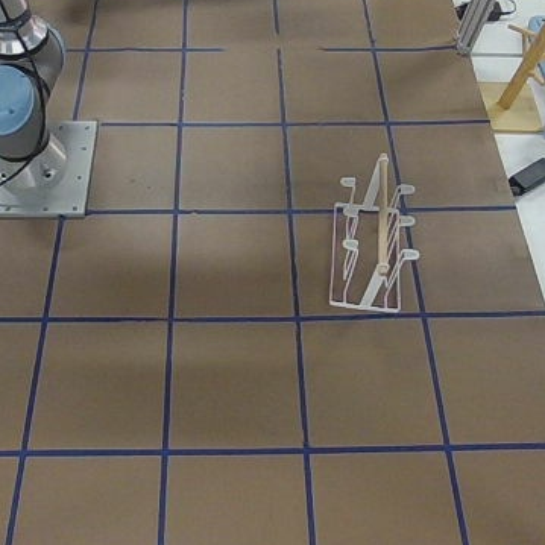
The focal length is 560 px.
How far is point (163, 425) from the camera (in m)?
0.97
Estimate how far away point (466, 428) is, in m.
0.96
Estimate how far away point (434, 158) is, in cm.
124.5
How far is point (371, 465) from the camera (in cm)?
93.2
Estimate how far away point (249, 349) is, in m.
1.03
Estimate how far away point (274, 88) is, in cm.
134.8
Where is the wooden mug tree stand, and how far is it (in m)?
(515, 107), 1.400 m
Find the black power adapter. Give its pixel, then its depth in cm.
(536, 172), 129.3 cm
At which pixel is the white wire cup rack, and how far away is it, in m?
(366, 242), 1.138 m
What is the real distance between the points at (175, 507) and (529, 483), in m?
0.58
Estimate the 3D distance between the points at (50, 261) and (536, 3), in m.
1.52
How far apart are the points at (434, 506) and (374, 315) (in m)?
0.33
